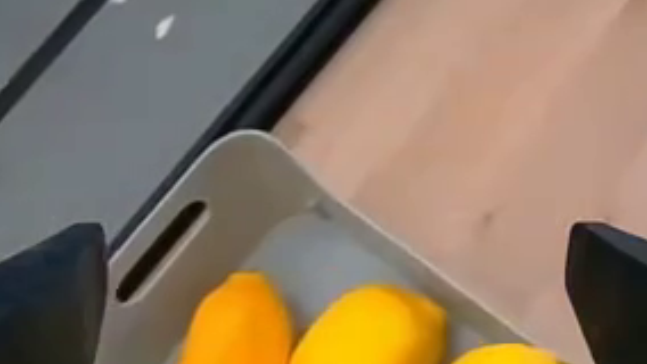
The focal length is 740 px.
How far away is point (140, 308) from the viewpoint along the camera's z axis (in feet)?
1.082

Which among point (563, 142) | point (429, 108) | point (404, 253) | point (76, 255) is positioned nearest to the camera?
point (76, 255)

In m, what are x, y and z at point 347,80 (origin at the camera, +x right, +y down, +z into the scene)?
(0.012, -0.056, 0.403)

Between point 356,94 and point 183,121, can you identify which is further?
point 183,121

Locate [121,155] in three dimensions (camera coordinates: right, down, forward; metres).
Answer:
(-0.412, -0.054, 1.476)

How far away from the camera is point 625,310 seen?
9.6 centimetres

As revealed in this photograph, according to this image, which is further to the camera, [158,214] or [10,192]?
[10,192]

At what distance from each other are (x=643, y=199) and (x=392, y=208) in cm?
11.2

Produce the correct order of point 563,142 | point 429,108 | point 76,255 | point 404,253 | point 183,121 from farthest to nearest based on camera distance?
point 183,121 > point 429,108 > point 563,142 > point 404,253 > point 76,255

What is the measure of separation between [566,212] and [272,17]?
121.6 centimetres

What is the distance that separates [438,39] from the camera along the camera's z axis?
39.6cm

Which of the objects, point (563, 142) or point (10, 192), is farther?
point (10, 192)

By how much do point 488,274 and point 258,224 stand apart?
4.33 inches

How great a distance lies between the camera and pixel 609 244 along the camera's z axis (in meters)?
0.099

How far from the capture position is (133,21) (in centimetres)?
160.8

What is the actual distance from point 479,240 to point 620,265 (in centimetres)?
25.7

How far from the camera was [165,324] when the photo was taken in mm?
346

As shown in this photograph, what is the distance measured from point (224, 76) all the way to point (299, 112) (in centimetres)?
109.7

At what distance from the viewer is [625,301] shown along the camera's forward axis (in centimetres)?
9.6

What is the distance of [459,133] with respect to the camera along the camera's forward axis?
37.3 cm

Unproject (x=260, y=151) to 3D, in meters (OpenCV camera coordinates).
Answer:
(-0.028, -0.013, 0.317)

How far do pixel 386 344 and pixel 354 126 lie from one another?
13.3cm

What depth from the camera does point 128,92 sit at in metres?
1.534
